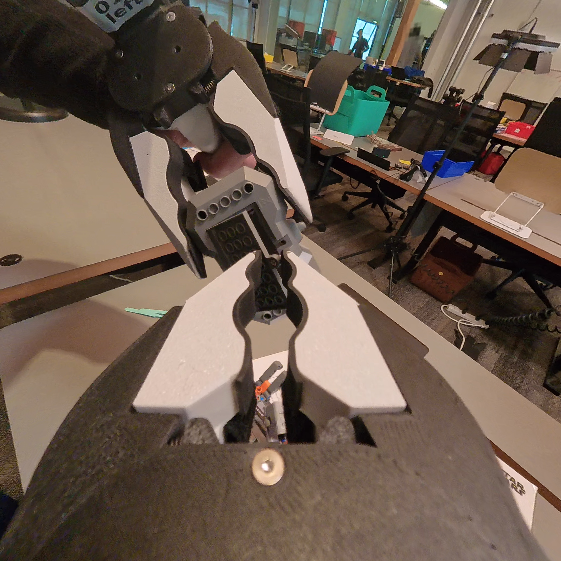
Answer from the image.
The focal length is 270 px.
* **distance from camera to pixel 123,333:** 51 cm
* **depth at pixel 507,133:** 320 cm
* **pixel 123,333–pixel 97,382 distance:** 52 cm
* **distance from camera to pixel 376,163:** 177 cm
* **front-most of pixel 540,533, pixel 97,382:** pixel 97,382
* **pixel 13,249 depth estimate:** 51 cm
